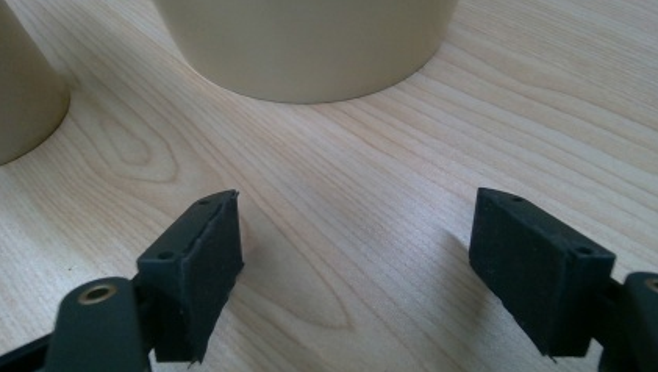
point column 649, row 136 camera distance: 12.6 centimeters
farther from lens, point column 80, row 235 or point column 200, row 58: Point column 200, row 58
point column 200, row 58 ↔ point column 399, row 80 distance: 7.9 centimeters
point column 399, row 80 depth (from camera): 13.9 centimeters
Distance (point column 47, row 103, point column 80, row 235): 5.5 centimeters
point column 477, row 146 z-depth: 12.4 centimeters
